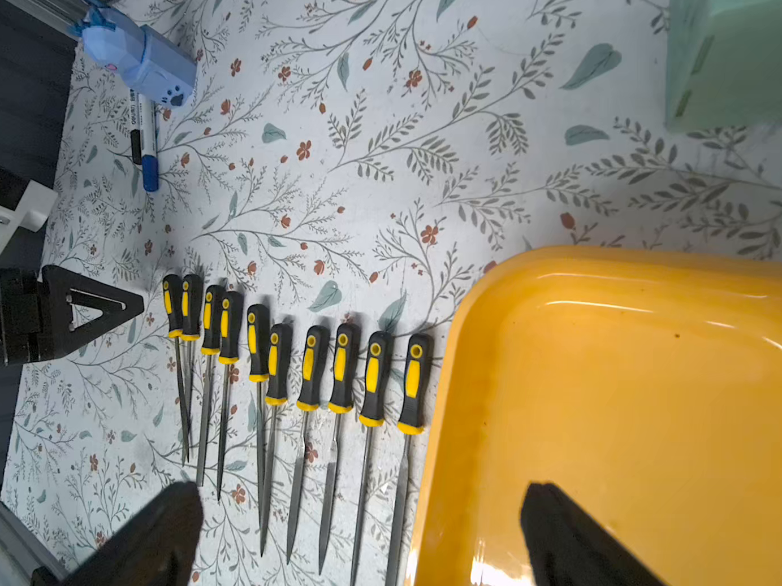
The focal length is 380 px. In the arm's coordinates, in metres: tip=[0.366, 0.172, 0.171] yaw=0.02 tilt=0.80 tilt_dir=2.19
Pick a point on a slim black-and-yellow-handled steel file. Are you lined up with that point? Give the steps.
Slim black-and-yellow-handled steel file: pixel (232, 298)
Going straight down, the gripper lands at: (498, 418)
Gap right in the image ~ -0.228 m
Gap up in the image ~ 0.083 m
Image right, in the arm's axes = (cos(yaw), sin(yaw)) = (cos(0.02), sin(0.02)) = (1.000, 0.020)
Image up, in the arm's axes = (-sin(yaw), cos(yaw)) = (-0.020, 1.000)
Move = gap right * image right + gap up * image up = -0.228 * (1.000, 0.020) + 0.083 * (-0.020, 1.000) = (-0.230, 0.078) m
Target = tip + move = (0.366, 0.172) + (-0.230, 0.078) = (0.136, 0.250) m
Distance to move = sqrt((-0.230)**2 + 0.078**2) = 0.243 m
Lined up (within 0.02 m)? 0.243 >= 0.02, so no
